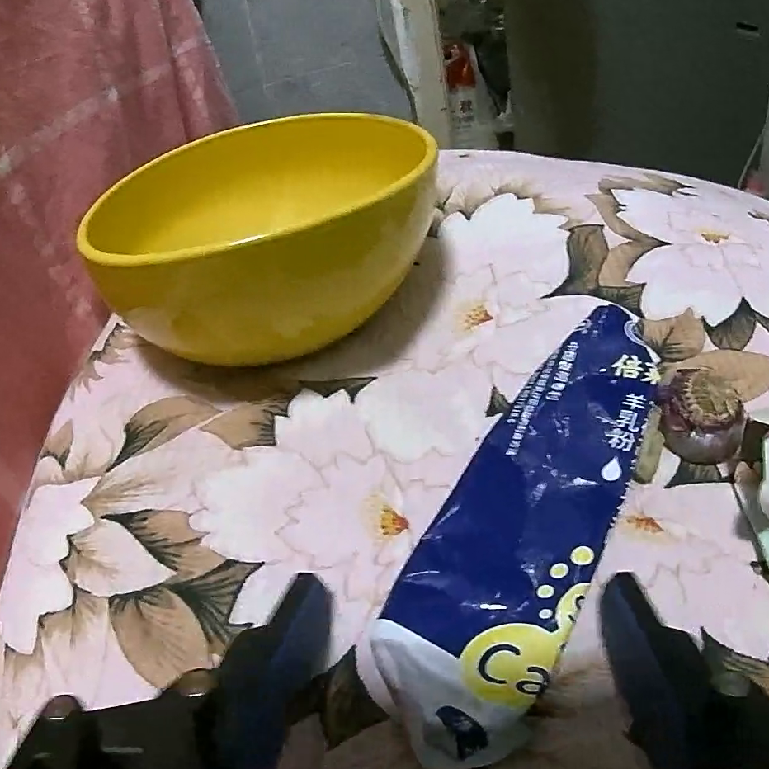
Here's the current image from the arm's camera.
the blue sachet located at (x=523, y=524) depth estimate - 12.3 cm
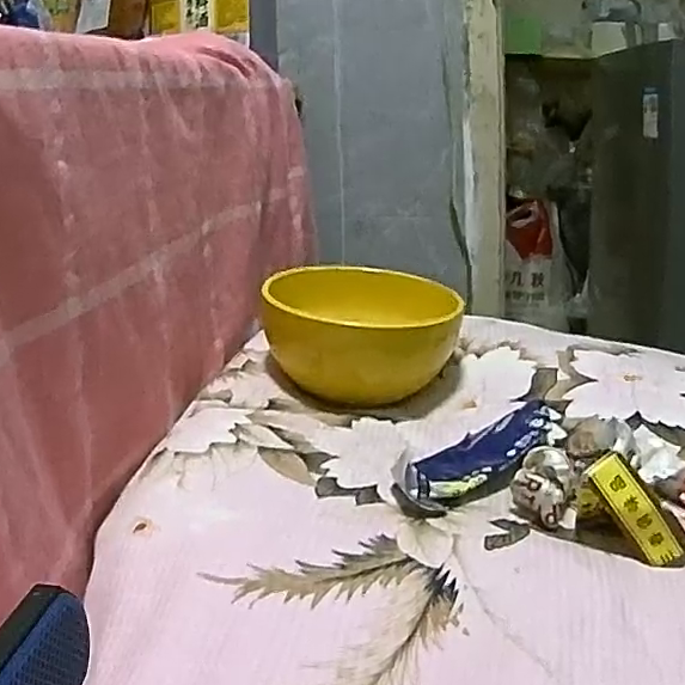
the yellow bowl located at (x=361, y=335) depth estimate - 43.5 cm
